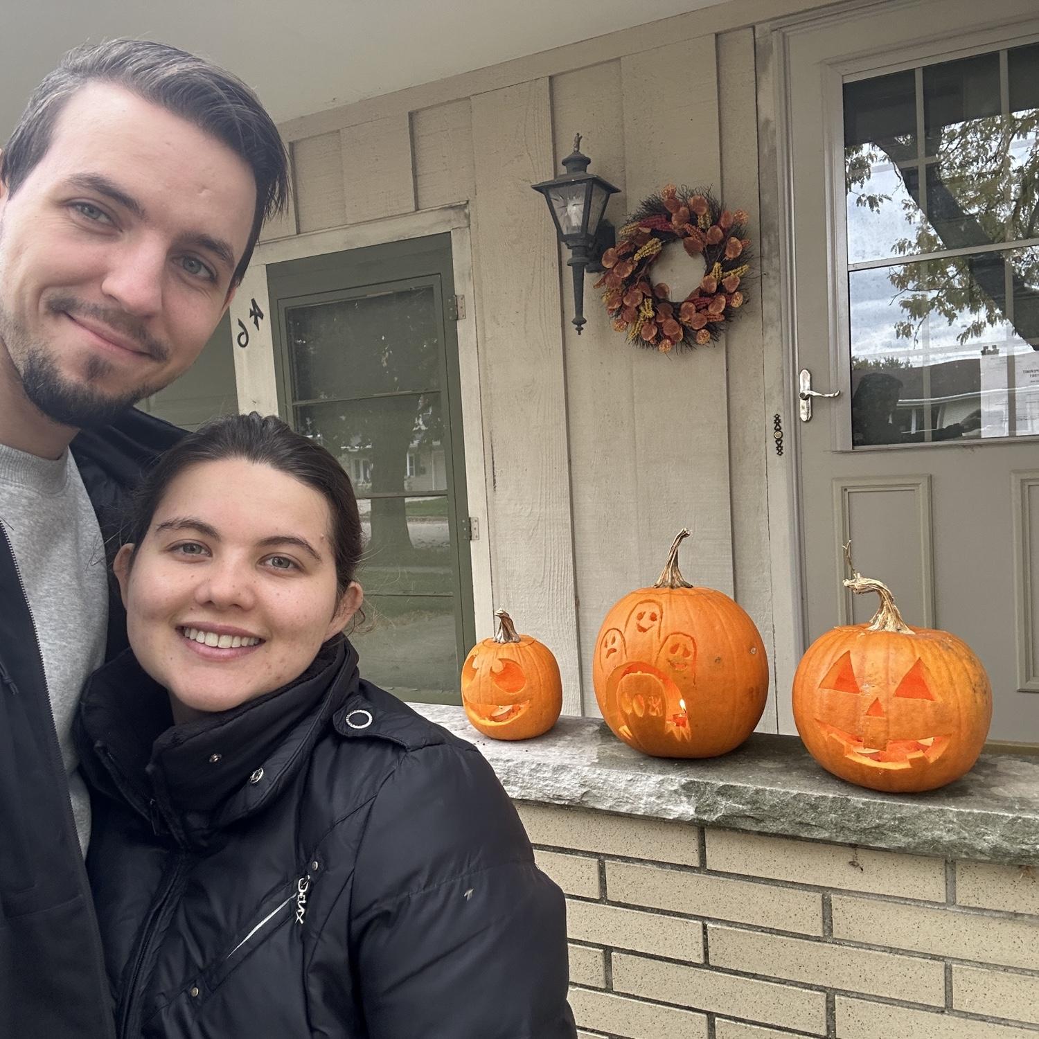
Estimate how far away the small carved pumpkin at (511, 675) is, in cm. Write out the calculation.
Opposite edges: (504, 610), (504, 740)
Real size: about 28.9 cm
Apparent size = 740 - 610 = 130 px
Focal length: about 880 px
Distance = focal length * real size / apparent size = 880 * 28.9 / 130 = 195.6 cm
